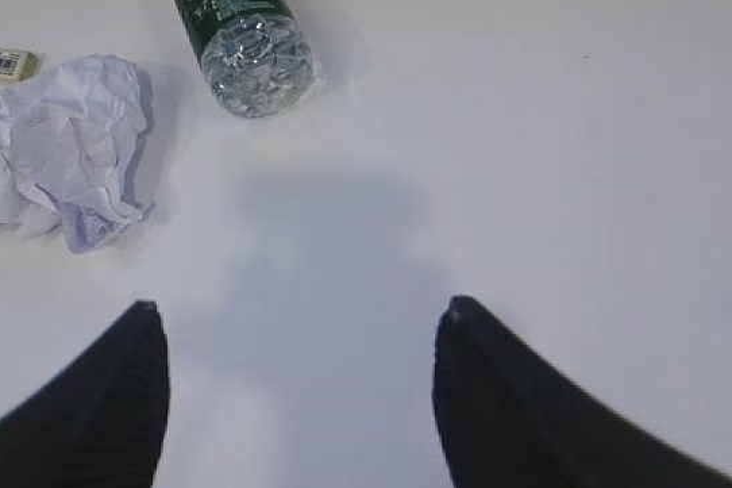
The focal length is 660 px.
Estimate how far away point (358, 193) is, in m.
0.359
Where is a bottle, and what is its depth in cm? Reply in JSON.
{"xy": [247, 41], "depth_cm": 34.2}
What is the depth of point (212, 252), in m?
0.363
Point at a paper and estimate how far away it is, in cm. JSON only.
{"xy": [64, 129], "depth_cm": 34.1}
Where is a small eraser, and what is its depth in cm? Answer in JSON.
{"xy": [4, 65], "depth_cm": 42.8}
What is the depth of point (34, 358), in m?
0.361
